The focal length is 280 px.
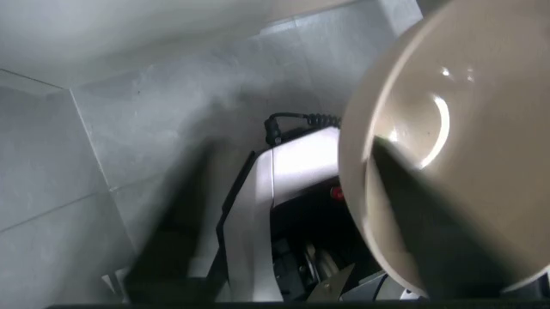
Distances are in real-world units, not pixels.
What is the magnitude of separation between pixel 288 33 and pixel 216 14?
0.343 meters

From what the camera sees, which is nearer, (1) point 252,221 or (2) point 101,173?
(1) point 252,221

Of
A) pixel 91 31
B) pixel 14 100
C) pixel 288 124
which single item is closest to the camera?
pixel 91 31

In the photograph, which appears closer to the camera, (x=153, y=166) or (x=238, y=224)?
(x=238, y=224)

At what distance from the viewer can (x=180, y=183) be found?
0.676 m

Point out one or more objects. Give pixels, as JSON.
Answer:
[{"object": "bowl", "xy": [455, 112]}]

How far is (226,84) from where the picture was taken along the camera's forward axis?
0.670m

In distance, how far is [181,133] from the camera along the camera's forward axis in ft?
2.162

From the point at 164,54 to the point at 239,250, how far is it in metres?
0.353

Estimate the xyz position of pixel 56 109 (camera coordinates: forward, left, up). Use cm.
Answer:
(53.9, 42.5, 9.8)

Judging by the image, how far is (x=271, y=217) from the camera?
0.482 metres

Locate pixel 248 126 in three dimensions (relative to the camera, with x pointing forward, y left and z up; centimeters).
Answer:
(68.9, 6.2, 8.1)

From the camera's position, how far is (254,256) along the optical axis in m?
0.485

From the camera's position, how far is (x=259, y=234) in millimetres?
479

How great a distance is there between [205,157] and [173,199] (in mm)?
130

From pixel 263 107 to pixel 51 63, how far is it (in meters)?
0.425

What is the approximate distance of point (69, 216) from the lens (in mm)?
509

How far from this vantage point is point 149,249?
678 millimetres
